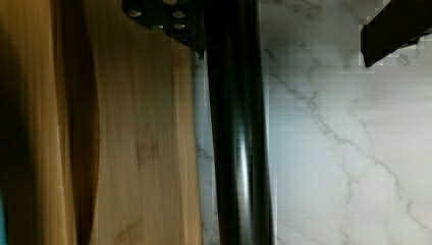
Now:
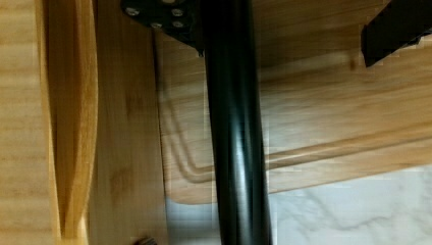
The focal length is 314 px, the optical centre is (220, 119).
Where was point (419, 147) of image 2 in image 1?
out of view
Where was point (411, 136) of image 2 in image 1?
out of view
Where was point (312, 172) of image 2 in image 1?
out of view
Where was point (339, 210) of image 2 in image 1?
out of view
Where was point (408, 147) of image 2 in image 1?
out of view
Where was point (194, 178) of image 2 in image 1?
out of view
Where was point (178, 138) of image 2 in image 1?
out of view
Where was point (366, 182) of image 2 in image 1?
out of view
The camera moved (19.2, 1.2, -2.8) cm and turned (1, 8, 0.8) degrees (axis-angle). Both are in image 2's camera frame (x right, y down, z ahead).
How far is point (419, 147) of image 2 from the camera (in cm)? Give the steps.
Match in image 1: out of view, so can't triangulate
Depth by eye: about 18.5 cm
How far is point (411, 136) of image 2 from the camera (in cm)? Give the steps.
Match in image 1: out of view, so can't triangulate
Depth by eye: about 18.6 cm
